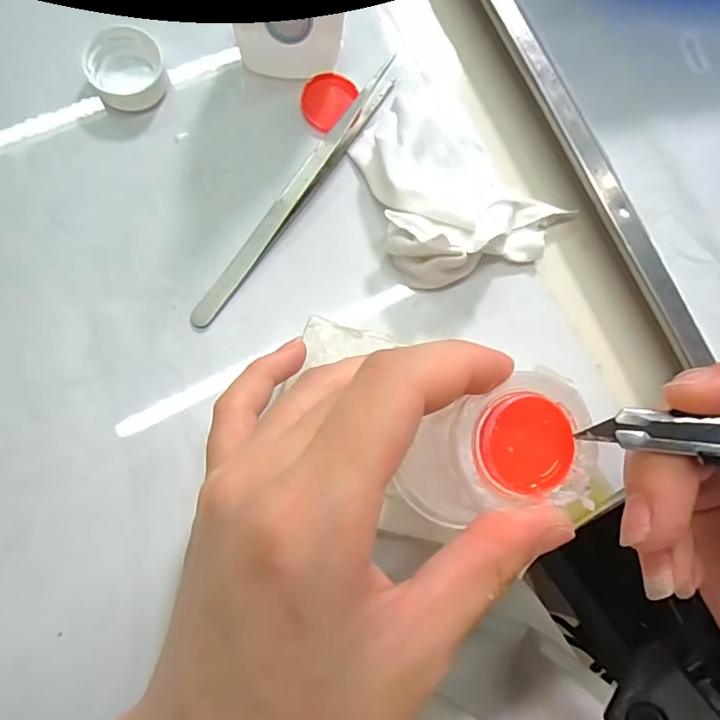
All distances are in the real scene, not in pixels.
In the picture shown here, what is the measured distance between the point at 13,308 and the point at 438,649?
0.185m

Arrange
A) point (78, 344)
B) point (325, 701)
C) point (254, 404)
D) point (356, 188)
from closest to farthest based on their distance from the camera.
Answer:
point (325, 701)
point (254, 404)
point (78, 344)
point (356, 188)

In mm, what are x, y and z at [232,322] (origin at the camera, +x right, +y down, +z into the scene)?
(-50, -15, 195)

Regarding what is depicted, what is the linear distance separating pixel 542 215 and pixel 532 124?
4.7 centimetres

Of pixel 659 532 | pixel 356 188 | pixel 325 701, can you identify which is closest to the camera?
pixel 325 701

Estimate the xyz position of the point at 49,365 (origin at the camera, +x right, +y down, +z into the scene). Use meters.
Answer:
(-0.114, 0.002, 0.181)

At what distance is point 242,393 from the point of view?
148mm

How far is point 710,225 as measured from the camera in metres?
0.225

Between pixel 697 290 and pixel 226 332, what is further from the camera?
pixel 697 290

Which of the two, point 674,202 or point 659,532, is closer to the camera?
point 659,532

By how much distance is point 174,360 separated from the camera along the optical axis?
0.189m

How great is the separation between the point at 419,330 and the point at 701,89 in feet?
0.595

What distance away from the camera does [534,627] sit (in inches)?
13.07

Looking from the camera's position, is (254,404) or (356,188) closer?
(254,404)

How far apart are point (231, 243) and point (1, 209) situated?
87 mm

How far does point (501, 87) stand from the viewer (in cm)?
22.7

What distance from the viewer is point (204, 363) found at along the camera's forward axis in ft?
0.625

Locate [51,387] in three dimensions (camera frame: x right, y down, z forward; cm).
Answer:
(-11.2, 1.0, 18.0)

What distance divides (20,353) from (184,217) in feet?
0.259

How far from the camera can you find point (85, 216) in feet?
0.636

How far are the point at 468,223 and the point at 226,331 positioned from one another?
4.05 inches

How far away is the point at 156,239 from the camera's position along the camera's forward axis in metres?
0.196

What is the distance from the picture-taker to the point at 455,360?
0.112 metres
